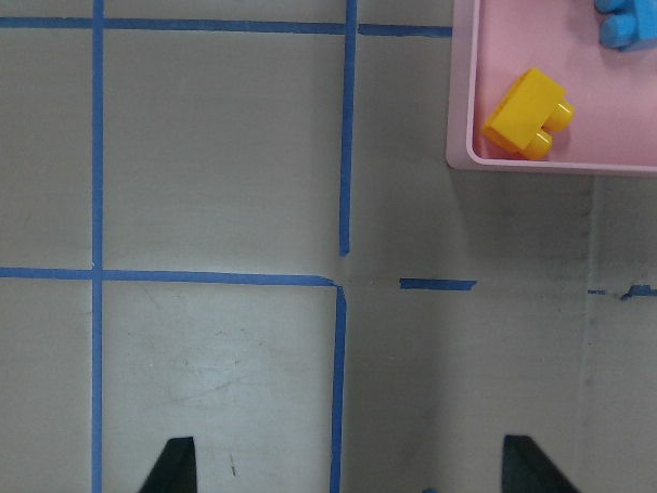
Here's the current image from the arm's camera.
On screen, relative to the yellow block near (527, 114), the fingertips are lower.
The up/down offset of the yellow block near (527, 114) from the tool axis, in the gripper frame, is 157 mm up.
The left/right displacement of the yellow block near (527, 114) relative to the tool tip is 177 mm to the right.
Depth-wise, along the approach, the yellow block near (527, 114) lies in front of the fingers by 298 mm.
